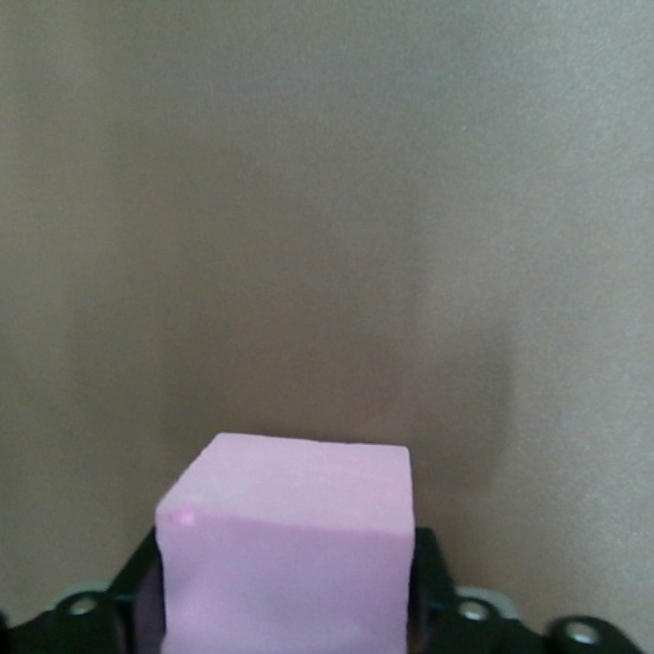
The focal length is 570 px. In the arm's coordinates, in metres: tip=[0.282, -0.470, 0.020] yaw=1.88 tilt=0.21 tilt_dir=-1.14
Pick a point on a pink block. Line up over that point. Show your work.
Pink block: pixel (288, 565)
Spot straight below the gripper: (293, 571)
Gap right in the picture: about 0.008 m
Gap up in the picture: about 0.019 m
Picture right, in the arm's axes = (cos(yaw), sin(yaw)) = (cos(1.88), sin(1.88)) = (-0.304, 0.953)
Picture up, in the arm's axes = (-sin(yaw), cos(yaw)) = (-0.953, -0.304)
Move = gap right * picture right + gap up * picture up = 0.008 * (-0.304, 0.953) + 0.019 * (-0.953, -0.304) = (-0.021, 0.002) m
New position = tip + move = (0.282, -0.470) + (-0.021, 0.002) = (0.261, -0.468) m
Length of the move = sqrt((-0.021)^2 + 0.002^2) = 0.021 m
Lined up before moving (within 0.02 m)? 0.021 >= 0.02, so no
